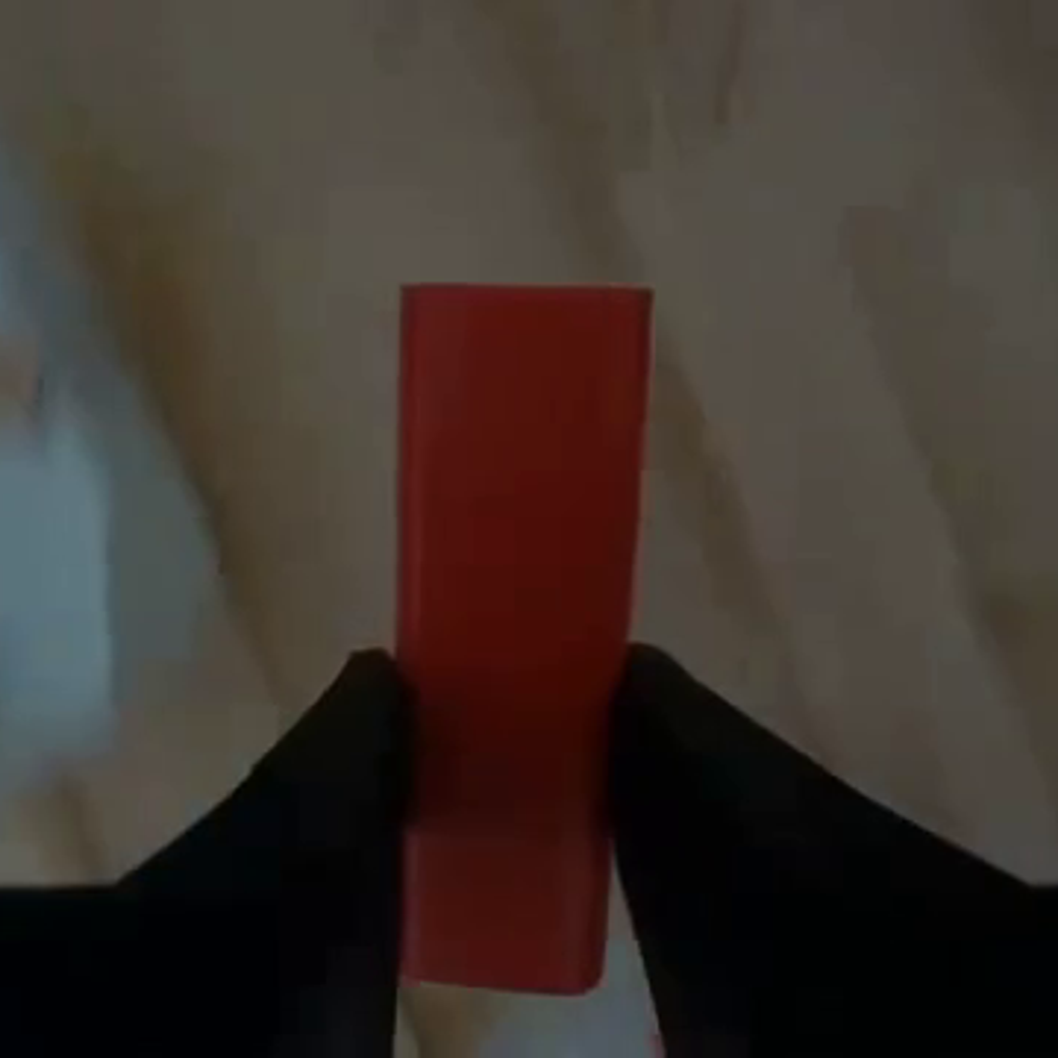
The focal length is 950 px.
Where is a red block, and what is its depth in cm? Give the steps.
Position in the image: (521, 354)
Edges: (504, 984), (527, 288)
Apparent size = √((527 − 504)² + (984 − 288)²) = 696 px
Actual size ≈ 7.2 cm
Distance = focal length × actual size / apparent size = 950 × 7.2 / 696 = 9.8 cm
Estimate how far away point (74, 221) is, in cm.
27.7
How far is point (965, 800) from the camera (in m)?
0.247
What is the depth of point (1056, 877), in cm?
24.5
